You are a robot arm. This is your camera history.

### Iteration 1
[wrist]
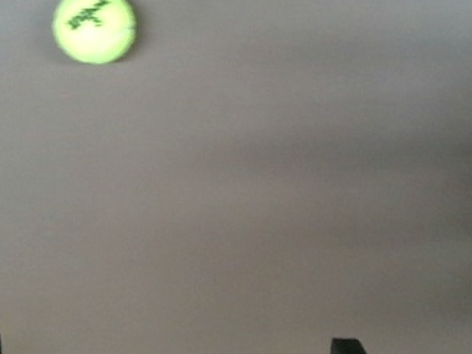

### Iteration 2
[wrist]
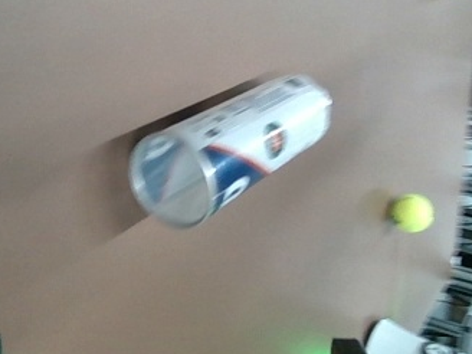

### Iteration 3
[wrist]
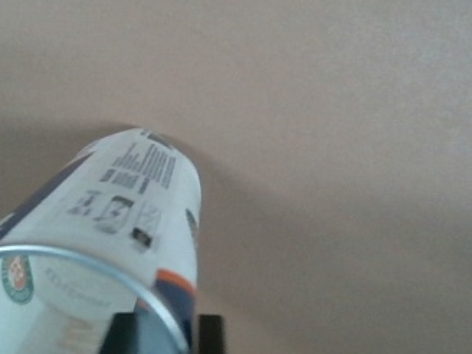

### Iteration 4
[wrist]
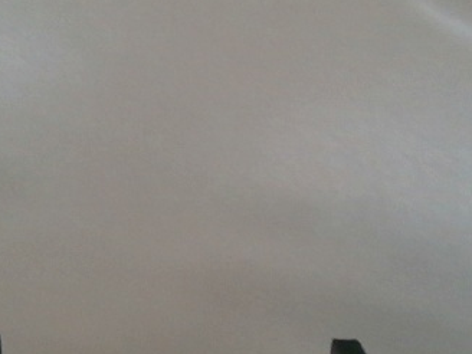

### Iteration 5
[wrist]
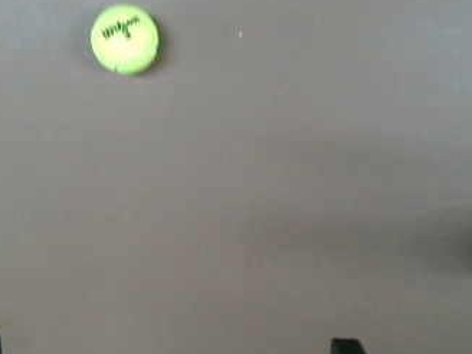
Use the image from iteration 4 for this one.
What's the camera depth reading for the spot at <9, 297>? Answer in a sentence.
The camera sees the spot at <9, 297> at a depth of 48.2 centimeters.
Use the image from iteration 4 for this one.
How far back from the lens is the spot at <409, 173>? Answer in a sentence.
The estimated depth of the spot at <409, 173> from the camera is 52.4 centimeters.
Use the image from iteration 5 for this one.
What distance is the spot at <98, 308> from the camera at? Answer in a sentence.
Looking through the camera, the spot at <98, 308> is about 65.9 centimeters away.
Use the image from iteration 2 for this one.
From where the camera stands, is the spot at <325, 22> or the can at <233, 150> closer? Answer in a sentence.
Between the spot at <325, 22> and the can at <233, 150>, the one more in the foreground is the can at <233, 150>.
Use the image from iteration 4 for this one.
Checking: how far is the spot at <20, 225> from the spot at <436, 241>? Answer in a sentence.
A string stretched from the spot at <20, 225> to the spot at <436, 241> would measure 38.0 centimeters.
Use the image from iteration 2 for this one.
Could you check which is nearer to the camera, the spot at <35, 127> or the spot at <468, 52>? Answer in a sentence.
Depth-wise, of the spot at <35, 127> and the spot at <468, 52>, the nearer is the spot at <35, 127>.
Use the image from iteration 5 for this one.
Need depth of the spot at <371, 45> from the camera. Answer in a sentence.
The z-distance from the camera to the spot at <371, 45> is 61.7 centimeters.
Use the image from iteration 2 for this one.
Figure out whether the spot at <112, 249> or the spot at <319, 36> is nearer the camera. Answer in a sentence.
The spot at <319, 36> and the spot at <112, 249> differ in depth, and the closer of them is the spot at <112, 249>.
